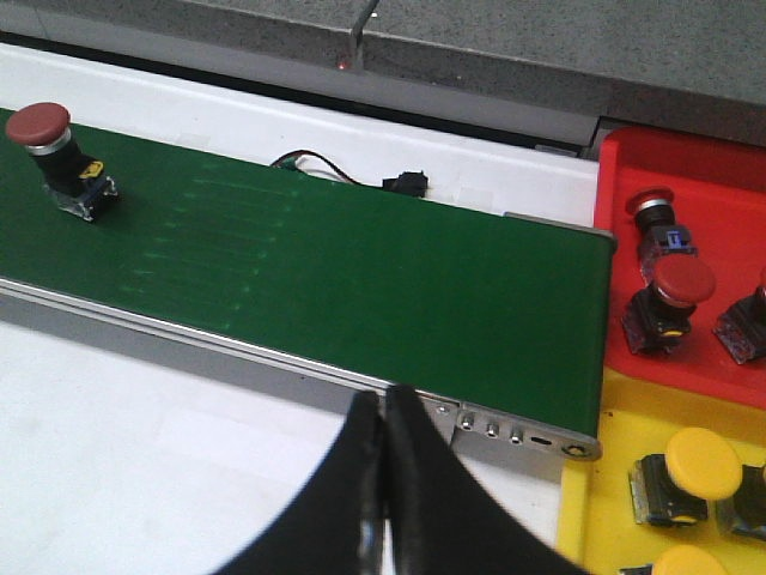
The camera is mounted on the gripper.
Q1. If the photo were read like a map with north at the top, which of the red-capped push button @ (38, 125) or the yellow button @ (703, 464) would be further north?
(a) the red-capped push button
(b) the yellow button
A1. (a)

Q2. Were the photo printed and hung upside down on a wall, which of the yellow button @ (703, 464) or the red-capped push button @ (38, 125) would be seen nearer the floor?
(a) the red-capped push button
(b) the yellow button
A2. (a)

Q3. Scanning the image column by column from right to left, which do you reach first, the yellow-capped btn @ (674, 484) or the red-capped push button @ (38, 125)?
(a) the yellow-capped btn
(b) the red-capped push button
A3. (a)

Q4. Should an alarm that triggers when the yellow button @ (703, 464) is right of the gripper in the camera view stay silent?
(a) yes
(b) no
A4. (b)

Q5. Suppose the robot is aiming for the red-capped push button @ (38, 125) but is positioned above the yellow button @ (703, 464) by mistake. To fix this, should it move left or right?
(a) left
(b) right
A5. (a)

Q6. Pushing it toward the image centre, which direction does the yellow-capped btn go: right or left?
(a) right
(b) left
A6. (b)

